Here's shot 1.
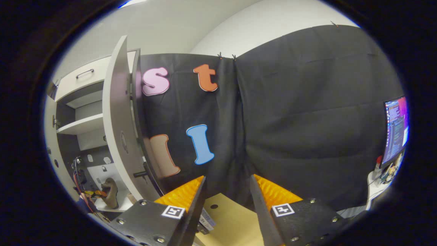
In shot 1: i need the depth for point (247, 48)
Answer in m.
1.192 m

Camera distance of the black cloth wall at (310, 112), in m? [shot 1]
0.536 m

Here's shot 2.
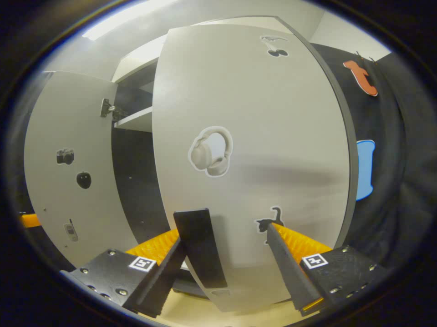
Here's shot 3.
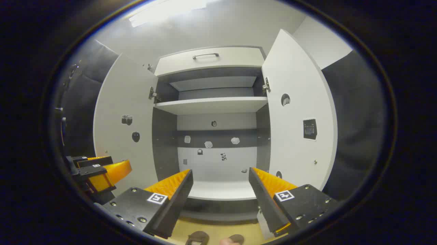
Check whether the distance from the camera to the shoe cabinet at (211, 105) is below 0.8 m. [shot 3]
yes

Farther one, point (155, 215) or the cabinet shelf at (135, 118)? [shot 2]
point (155, 215)

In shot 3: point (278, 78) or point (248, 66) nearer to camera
point (278, 78)

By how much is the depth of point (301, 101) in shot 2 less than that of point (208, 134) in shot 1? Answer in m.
0.652 m

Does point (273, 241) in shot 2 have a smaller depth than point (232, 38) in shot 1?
yes

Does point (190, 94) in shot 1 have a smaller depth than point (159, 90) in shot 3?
no

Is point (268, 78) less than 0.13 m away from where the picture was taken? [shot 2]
no

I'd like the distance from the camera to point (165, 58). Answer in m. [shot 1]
0.773 m

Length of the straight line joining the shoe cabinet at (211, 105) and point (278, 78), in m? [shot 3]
0.274 m

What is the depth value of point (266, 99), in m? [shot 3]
0.364 m

